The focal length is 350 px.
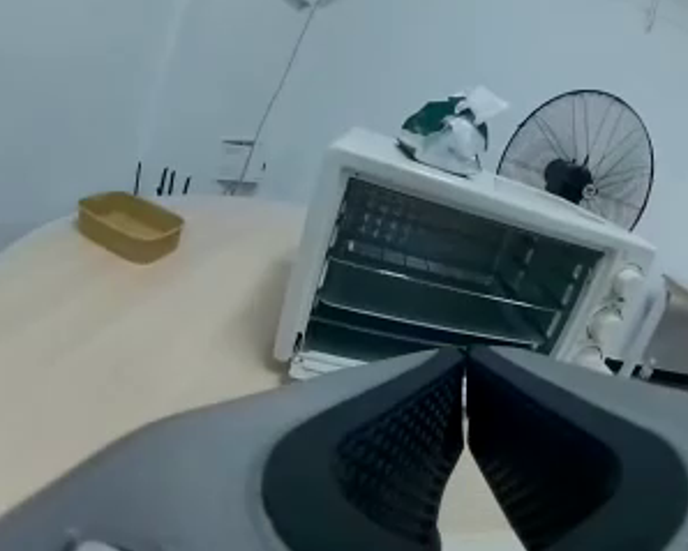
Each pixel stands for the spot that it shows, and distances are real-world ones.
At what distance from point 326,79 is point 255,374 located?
5.547ft

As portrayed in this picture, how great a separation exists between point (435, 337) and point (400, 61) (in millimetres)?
1594

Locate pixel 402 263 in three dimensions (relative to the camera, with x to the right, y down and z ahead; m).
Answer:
(0.101, -0.019, 0.619)

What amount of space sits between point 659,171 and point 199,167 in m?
2.372

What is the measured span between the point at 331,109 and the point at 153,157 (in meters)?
0.887

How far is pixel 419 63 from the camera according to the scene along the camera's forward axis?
4.989ft

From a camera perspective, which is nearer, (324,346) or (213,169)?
(324,346)

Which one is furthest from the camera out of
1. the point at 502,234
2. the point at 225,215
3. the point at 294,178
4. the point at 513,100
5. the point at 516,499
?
the point at 294,178

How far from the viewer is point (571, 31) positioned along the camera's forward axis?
47.52 inches

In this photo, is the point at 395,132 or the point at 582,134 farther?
the point at 395,132

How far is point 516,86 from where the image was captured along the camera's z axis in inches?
55.50

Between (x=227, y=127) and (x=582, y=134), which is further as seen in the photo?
(x=227, y=127)

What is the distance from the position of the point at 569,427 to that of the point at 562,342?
420 mm

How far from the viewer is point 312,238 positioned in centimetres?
35.3

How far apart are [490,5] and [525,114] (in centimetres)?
61.8

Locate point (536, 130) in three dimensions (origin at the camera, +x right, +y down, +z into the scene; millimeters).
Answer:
(661, -497, 1016)

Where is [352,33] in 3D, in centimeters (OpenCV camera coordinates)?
(-3.1, -123.7, 156.7)

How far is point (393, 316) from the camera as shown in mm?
442

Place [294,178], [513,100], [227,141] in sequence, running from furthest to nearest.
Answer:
[294,178], [227,141], [513,100]

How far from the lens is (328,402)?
8.0 centimetres

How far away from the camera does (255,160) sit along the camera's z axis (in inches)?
75.51

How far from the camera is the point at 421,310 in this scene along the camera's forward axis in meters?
0.465

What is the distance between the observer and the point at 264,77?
1.638m
